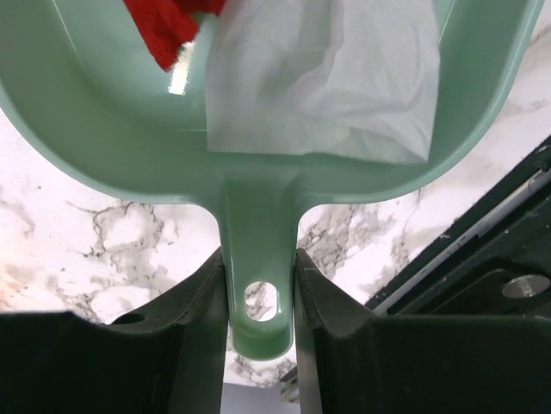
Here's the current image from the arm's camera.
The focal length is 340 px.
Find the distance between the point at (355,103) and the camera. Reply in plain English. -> The point at (355,103) appears at a camera distance of 0.115 m.
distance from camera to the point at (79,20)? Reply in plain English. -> The point at (79,20) has a depth from the camera of 0.106 m.
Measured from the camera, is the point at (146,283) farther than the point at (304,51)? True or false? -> True
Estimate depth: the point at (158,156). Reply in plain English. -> The point at (158,156) has a depth from the camera of 0.116 m.
